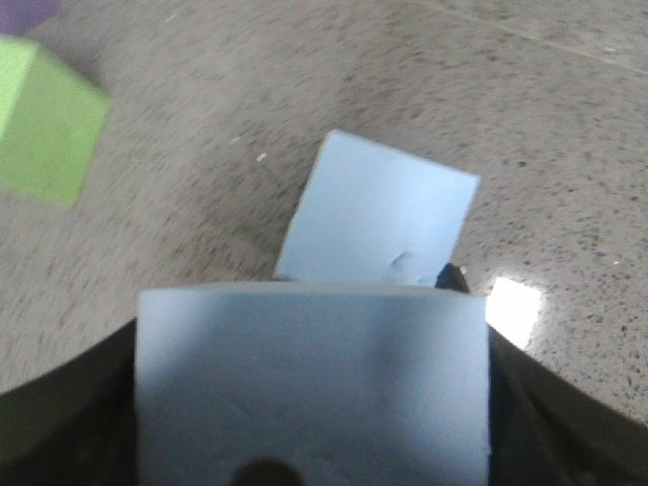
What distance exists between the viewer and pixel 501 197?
240 mm

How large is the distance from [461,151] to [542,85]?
0.051 meters

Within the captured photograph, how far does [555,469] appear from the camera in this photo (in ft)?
0.237

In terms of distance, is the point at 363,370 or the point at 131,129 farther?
the point at 131,129

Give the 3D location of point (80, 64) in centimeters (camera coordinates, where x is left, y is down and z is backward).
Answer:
(14.0, -8.9, -28.6)

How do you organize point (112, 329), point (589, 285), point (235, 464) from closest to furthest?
point (235, 464), point (589, 285), point (112, 329)

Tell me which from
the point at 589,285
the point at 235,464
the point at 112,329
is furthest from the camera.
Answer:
the point at 112,329

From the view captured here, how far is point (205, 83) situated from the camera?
273 mm

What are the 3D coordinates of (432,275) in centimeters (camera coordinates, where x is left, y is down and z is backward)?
(-3.9, 2.0, -18.0)

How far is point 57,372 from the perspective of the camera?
0.251 ft

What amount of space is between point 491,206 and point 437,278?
78 mm

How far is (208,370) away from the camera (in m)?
0.080

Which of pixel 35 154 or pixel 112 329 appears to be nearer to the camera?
pixel 35 154

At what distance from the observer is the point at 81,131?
261mm

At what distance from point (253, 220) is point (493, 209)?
0.391ft

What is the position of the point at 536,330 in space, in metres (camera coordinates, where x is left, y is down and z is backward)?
(-0.096, 0.050, -0.228)

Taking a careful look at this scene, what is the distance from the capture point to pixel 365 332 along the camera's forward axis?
79 millimetres

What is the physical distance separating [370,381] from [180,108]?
22.9cm

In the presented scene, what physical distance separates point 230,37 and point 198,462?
0.796ft

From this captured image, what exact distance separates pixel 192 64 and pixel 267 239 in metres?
0.108

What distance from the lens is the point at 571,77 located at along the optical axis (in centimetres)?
24.5

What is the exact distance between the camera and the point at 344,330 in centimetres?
7.9

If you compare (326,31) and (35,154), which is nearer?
(35,154)
